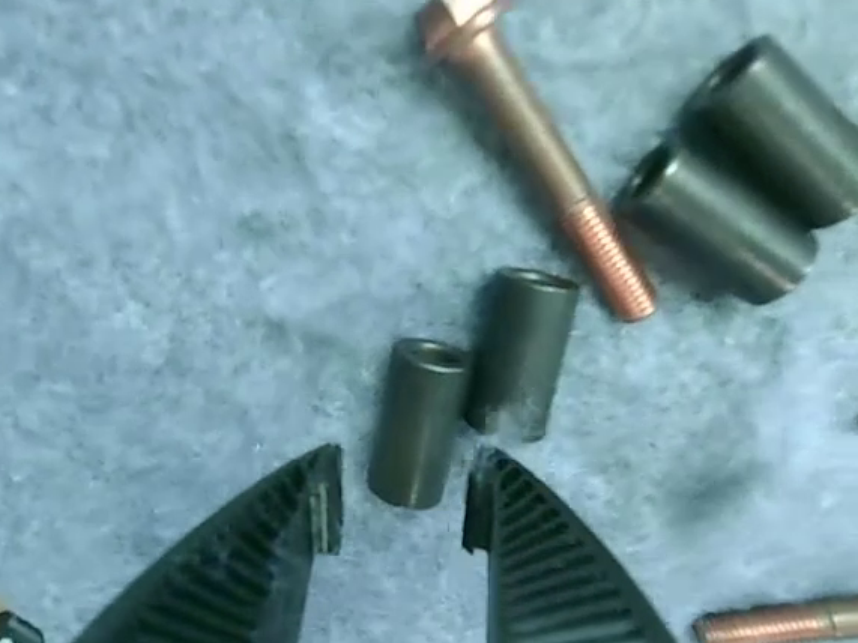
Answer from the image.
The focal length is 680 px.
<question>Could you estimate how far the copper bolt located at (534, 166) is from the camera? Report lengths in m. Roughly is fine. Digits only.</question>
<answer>0.13</answer>
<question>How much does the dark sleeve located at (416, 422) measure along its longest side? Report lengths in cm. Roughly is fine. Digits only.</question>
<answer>4</answer>
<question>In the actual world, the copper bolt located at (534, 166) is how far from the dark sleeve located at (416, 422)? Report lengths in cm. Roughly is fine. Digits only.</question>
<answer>6</answer>
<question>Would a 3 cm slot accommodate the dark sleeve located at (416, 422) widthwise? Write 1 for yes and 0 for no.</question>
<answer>1</answer>
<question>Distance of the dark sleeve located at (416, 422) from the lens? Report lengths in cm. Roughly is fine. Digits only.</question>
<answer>14</answer>
